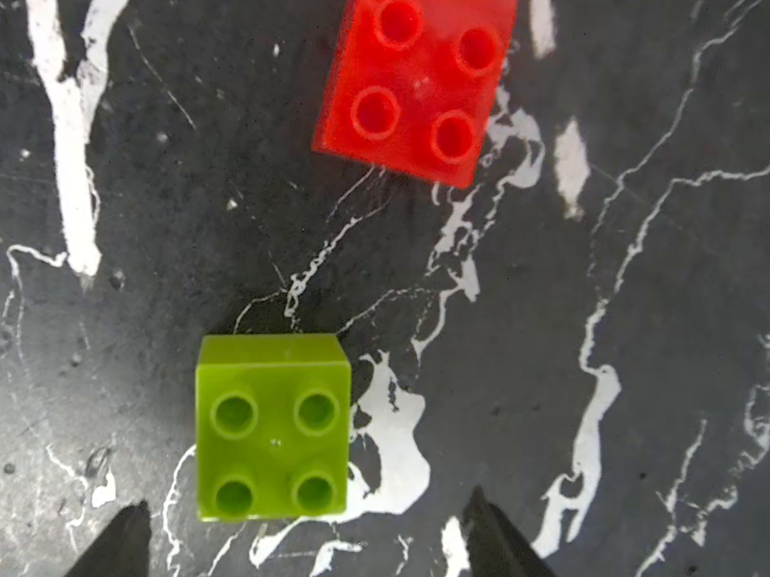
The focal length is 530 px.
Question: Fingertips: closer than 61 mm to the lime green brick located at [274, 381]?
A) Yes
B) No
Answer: A

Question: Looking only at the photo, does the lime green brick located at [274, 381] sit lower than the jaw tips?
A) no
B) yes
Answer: A

